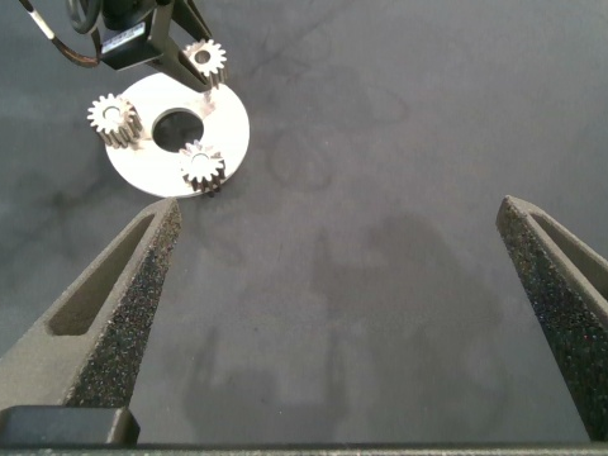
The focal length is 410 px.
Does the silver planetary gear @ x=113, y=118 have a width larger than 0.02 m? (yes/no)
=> Yes
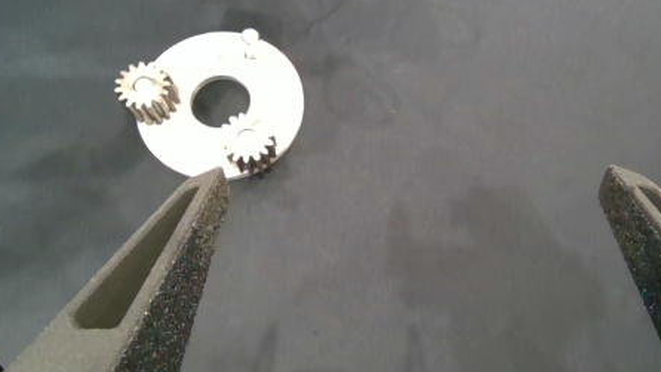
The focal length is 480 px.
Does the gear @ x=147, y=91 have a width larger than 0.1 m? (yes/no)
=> No
